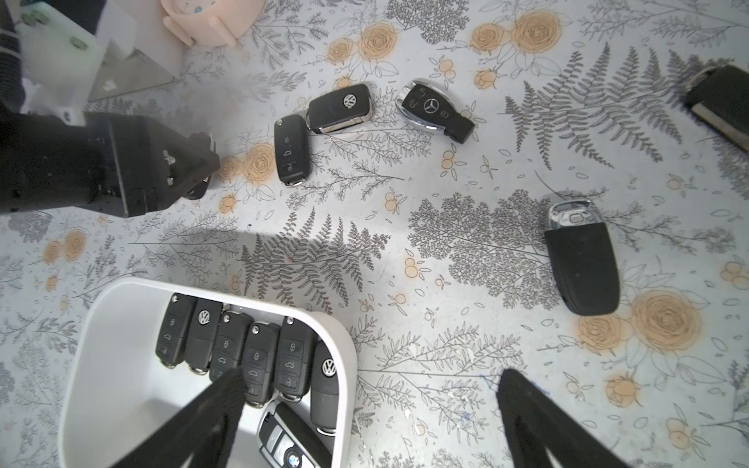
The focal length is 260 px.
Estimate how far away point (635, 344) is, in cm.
18.7
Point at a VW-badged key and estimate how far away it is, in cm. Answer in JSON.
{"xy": [339, 107], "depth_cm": 25.5}
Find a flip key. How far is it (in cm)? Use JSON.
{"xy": [290, 150], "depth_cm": 26.1}
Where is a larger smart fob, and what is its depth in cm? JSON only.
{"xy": [582, 260], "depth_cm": 19.0}
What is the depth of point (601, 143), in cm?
21.0
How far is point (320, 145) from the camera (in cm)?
27.3
